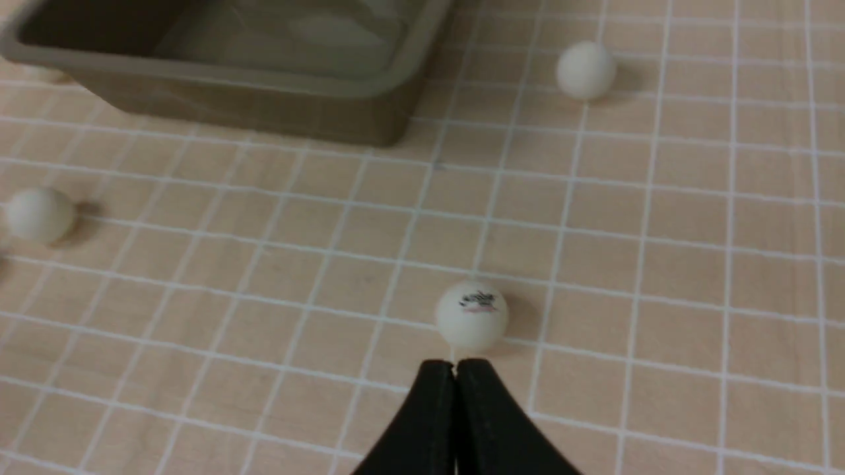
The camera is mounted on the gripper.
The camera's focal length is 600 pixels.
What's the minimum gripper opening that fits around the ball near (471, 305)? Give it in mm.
I'd put it at 38 millimeters.
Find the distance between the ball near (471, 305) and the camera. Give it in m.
Depth: 0.310 meters.
